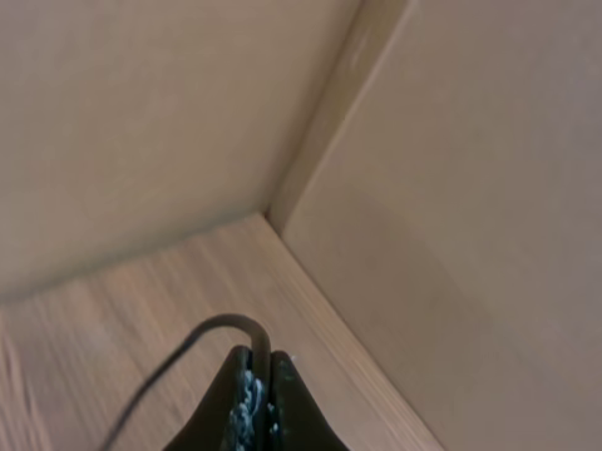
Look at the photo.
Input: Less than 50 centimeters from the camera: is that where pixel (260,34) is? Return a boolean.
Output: True
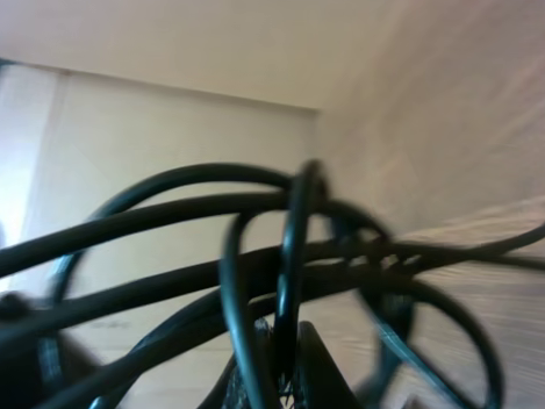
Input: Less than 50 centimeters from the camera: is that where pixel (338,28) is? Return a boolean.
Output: False
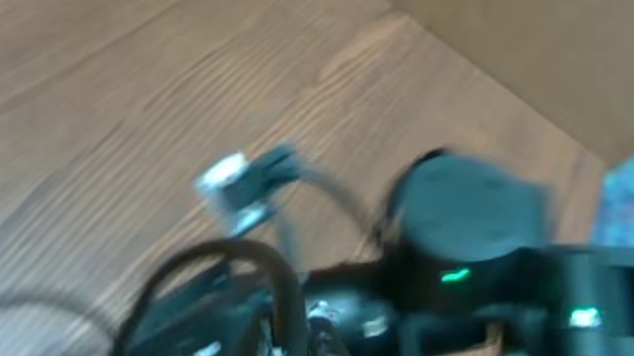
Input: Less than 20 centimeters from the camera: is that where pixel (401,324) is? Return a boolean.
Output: False
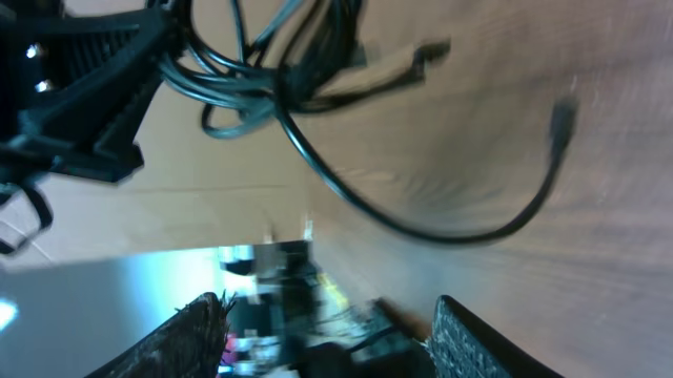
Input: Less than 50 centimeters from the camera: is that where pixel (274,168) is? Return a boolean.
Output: False
